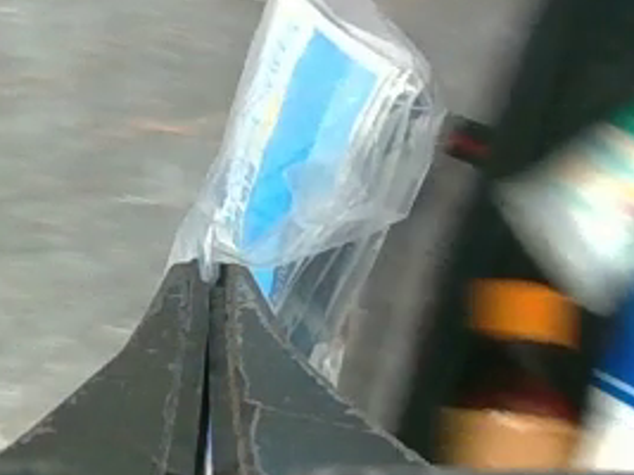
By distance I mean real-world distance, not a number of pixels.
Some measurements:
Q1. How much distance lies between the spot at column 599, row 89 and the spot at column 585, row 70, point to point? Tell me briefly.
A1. The distance is about 0.9 centimeters.

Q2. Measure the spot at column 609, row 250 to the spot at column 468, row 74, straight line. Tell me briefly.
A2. About 9.9 centimeters apart.

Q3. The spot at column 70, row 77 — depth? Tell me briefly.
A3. It's 40.3 centimeters away.

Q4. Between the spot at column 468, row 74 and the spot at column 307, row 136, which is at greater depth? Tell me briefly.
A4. The spot at column 468, row 74 is deeper.

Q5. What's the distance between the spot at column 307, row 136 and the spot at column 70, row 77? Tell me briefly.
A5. Roughly 26.5 centimeters in a straight line.

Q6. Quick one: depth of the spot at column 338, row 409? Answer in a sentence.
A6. The camera is 9.4 centimeters from the spot at column 338, row 409.

